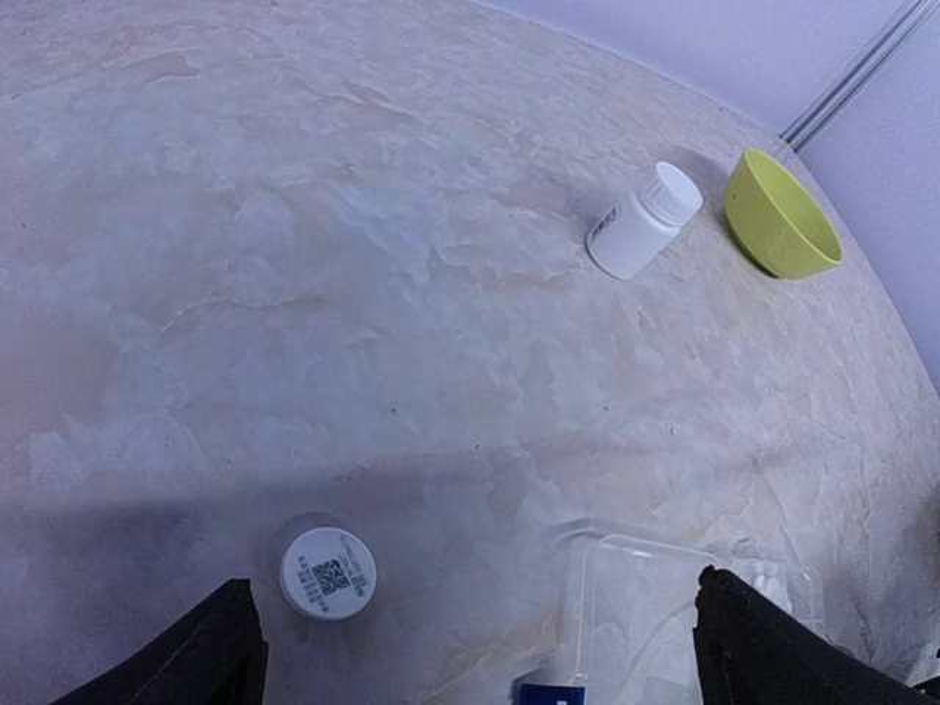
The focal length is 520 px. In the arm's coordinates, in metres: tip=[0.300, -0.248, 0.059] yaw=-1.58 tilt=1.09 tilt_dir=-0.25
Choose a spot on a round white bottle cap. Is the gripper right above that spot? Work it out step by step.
Round white bottle cap: pixel (328, 566)
Going straight down, the gripper lands at: (401, 624)
Gap right in the image ≈ -0.024 m
Gap up in the image ≈ 0.014 m
Image right, in the arm's axes = (cos(yaw), sin(yaw)) = (cos(-1.58), sin(-1.58)) = (-0.009, -1.000)
Image up, in the arm's axes = (-sin(yaw), cos(yaw)) = (1.000, -0.009)
Move = gap right * image right + gap up * image up = -0.024 * (-0.009, -1.000) + 0.014 * (1.000, -0.009) = (0.014, 0.024) m
New position = tip + move = (0.300, -0.248) + (0.014, 0.024) = (0.314, -0.224) m
Distance to move = sqrt(0.014^2 + 0.024^2) = 0.028 m
Lined up (within 0.02 m)? 0.028 >= 0.02, so no
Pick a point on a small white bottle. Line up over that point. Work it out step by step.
Small white bottle: pixel (644, 223)
Going straight down, the gripper lands at: (401, 624)
Gap right in the image ≈ 0.093 m
Gap up in the image ≈ 0.165 m
Image right, in the arm's axes = (cos(yaw), sin(yaw)) = (cos(-1.58), sin(-1.58)) = (-0.009, -1.000)
Image up, in the arm's axes = (-sin(yaw), cos(yaw)) = (1.000, -0.009)
Move = gap right * image right + gap up * image up = 0.093 * (-0.009, -1.000) + 0.165 * (1.000, -0.009) = (0.164, -0.094) m
New position = tip + move = (0.300, -0.248) + (0.164, -0.094) = (0.464, -0.342) m
Distance to move = sqrt(0.164^2 + (-0.094)^2) = 0.189 m
Already lined up (within 0.02 m)? 0.189 >= 0.02, so no
